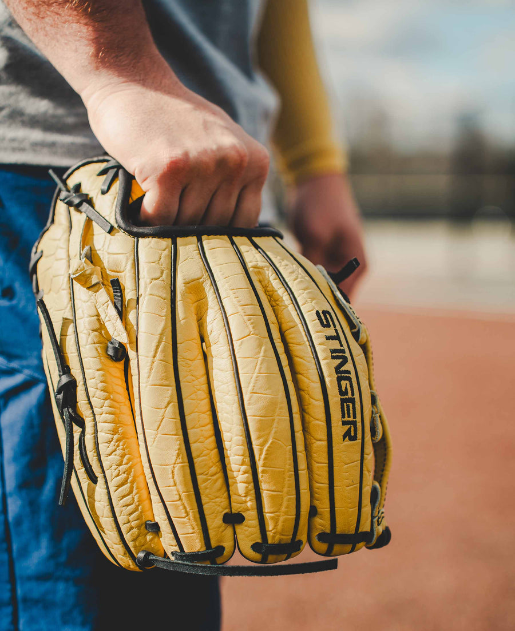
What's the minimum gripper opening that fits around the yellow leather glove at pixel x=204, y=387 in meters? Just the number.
0.221
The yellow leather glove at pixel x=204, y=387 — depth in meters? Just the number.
0.544
